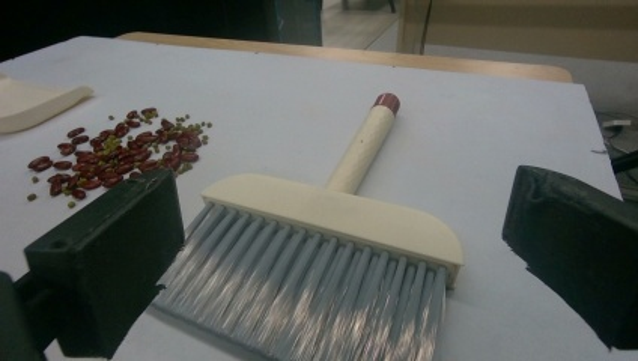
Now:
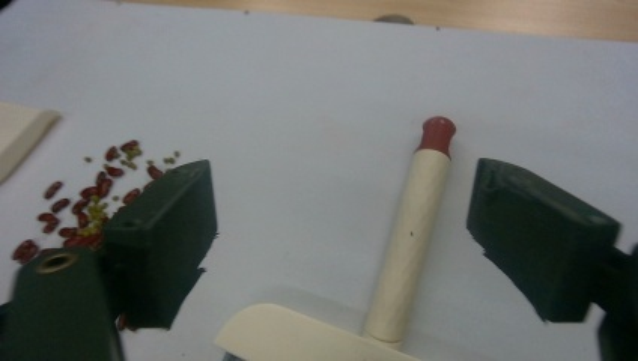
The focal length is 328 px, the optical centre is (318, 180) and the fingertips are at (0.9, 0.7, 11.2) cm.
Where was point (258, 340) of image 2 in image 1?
[237, 190]
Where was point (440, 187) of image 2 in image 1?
[385, 125]
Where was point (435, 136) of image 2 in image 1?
[385, 100]
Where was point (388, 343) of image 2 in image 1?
[342, 192]
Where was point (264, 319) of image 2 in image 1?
[244, 179]
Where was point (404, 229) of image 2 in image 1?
[356, 140]
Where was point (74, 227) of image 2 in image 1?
[89, 151]
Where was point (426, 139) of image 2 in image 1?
[378, 102]
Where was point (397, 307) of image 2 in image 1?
[347, 175]
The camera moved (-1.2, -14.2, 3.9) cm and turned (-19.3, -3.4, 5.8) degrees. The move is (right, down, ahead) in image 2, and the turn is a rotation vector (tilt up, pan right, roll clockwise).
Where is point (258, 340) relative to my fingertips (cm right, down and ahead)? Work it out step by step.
In image 1: (237, 190)
Lens distortion: small
Without the rotation = (237, 190) rotated by (19.3, 3.4, -5.8) degrees = (250, 85)
Shift in y = 85 - 340 = -255 px
Pixels from centre = 85 - 180 = -95 px
Depth = (focal length * move down - pixels from centre * move ahead) / shift = (328 * (-14.2) - (-95) * 3.9) / (-255) = (-4657.6 - (-370.5)) / (-255) = -4287.1 / (-255) = 16.8 cm
Right of the camera = (x - centre x) * depth / focal length = (258 - 318) * 16.8 / 328 = -3.1 cm
Down from the camera = (y - centre y) * depth / focal length = (340 - 180) * 16.8 / 328 = 8.2 cm
Offset = (right, down, depth) - fingertips = (-3.1, 8.2, 16.8) - (0.9, 0.7, 11.2) = (-4.0, 7.5, 5.6) cm
Between the fingers? no
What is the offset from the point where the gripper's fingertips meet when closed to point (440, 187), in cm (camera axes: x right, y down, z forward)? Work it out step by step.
In image 1: (385, 125)
Lens distortion: small
Without the rotation = (385, 125) rotated by (19.3, 3.4, -5.8) degrees = (403, -11)
Shift in y = -11 - 187 = -198 px
Pixels from centre = -11 - 180 = -191 px
Depth = (focal length * move down - pixels from centre * move ahead) / shift = (328 * (-14.2) - (-191) * 3.9) / (-198) = (-4657.6 - (-744.9)) / (-198) = -3912.7 / (-198) = 19.8 cm
Right of the camera = (x - centre x) * depth / focal length = (440 - 318) * 19.8 / 328 = 7.4 cm
Down from the camera = (y - centre y) * depth / focal length = (187 - 180) * 19.8 / 328 = 0.4 cm
Offset = (right, down, depth) - fingertips = (7.4, 0.4, 19.8) - (0.9, 0.7, 11.2) = (6.5, -0.3, 8.6) cm
Between the fingers? no
